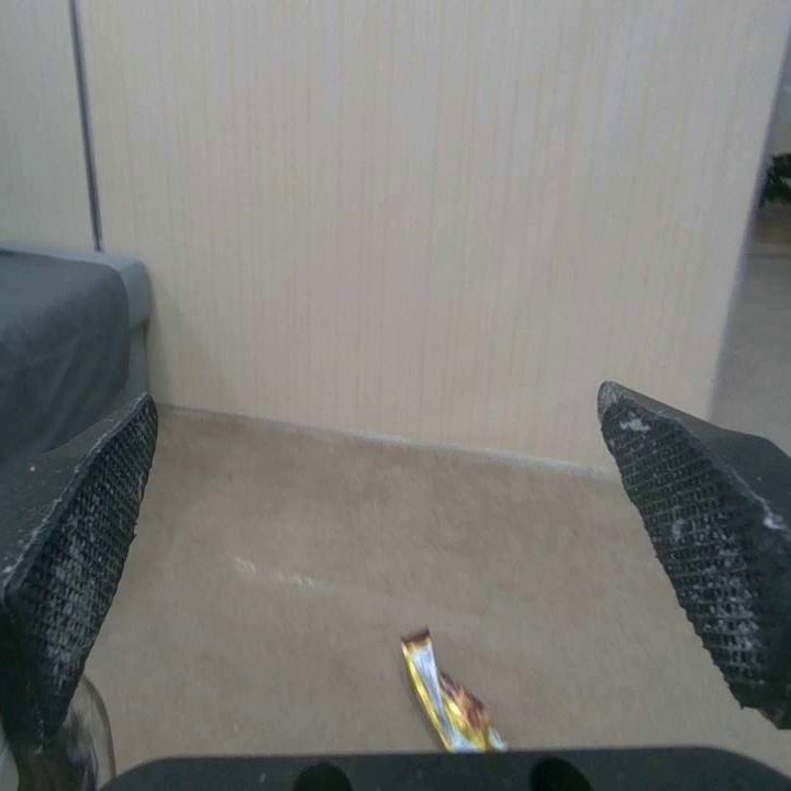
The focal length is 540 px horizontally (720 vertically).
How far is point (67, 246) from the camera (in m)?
1.271
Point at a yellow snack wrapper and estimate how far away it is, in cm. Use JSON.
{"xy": [458, 715], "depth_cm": 65.1}
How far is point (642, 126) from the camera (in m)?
0.941
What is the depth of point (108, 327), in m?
1.084
